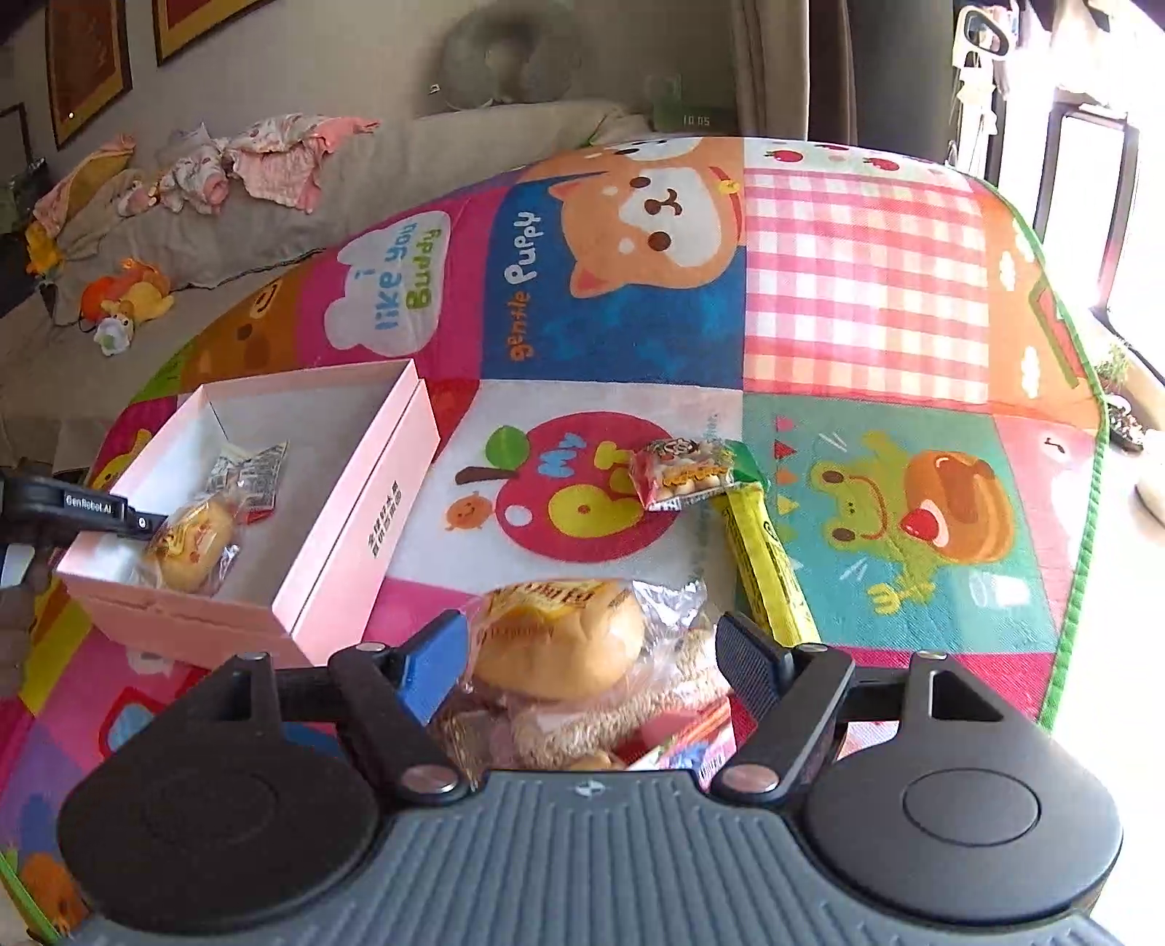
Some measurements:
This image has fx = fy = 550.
1. What's the camera depth reading for the pink box?
1: 20.1 cm 2: 37.3 cm 3: 10.8 cm
1
2. how wide the bun located at <552, 638> is?
1: 1.7 cm 2: 3.3 cm 3: 0.9 cm 4: 6.2 cm
4
3. Distance of the bun located at <552, 638> from the lens?
1: 19.0 cm 2: 39.4 cm 3: 81.6 cm
1
